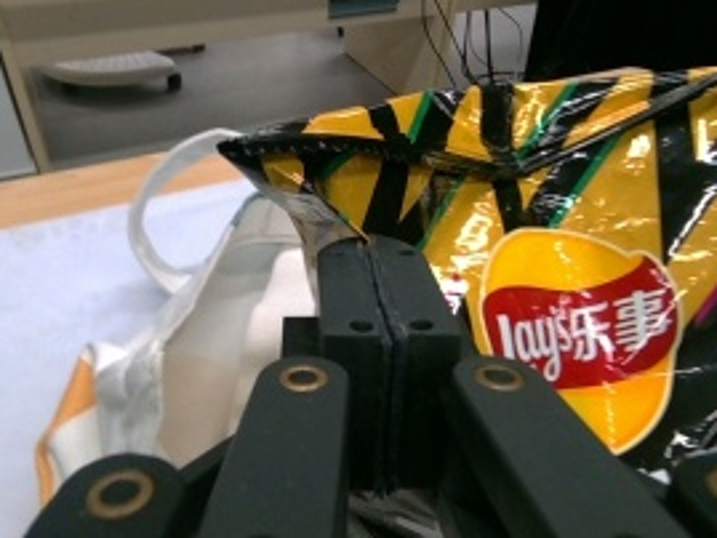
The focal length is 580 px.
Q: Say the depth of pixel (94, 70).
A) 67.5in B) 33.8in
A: A) 67.5in
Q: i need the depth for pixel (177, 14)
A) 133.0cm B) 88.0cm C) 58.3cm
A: A) 133.0cm
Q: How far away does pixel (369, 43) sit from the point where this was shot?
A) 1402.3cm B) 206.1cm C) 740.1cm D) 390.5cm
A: B) 206.1cm
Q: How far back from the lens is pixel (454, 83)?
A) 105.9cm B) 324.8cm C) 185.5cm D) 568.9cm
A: C) 185.5cm
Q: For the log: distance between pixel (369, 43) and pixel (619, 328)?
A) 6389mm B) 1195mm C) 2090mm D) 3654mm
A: C) 2090mm
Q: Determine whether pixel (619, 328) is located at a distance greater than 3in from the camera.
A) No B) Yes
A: B) Yes
